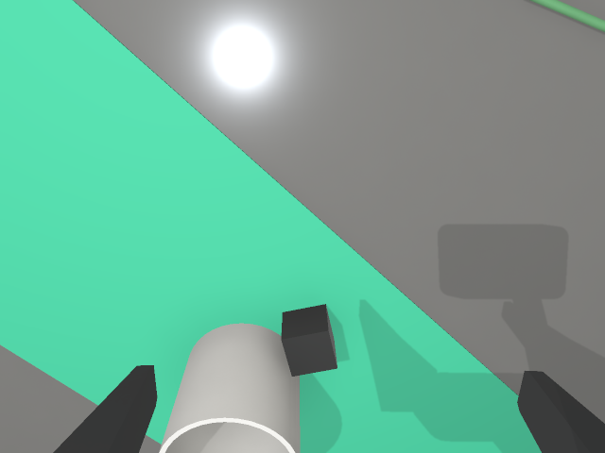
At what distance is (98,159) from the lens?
28.8cm

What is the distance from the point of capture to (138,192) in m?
0.30

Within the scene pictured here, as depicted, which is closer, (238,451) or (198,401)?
(198,401)

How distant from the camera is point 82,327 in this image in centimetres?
33.7

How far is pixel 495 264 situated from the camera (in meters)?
0.32

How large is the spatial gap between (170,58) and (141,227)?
0.11 metres

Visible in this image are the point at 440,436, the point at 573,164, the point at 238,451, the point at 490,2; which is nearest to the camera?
the point at 490,2

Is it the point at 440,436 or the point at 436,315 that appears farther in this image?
the point at 440,436

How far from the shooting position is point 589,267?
1.062ft

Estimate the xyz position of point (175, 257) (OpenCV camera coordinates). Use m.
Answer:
(-0.084, 0.020, 0.315)

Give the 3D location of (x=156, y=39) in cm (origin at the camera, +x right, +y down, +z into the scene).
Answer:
(-8.0, -10.3, 26.3)

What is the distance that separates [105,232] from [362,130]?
0.17m

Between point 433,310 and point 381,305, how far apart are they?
3.7 centimetres

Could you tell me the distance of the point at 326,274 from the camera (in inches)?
12.67

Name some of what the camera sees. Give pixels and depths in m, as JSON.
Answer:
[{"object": "mug", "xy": [235, 392], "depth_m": 0.276}, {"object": "block", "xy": [308, 341], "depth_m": 0.306}]

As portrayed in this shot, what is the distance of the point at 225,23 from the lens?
10.23 inches

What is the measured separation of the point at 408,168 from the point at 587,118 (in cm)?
10.8

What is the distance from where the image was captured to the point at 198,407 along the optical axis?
269 mm
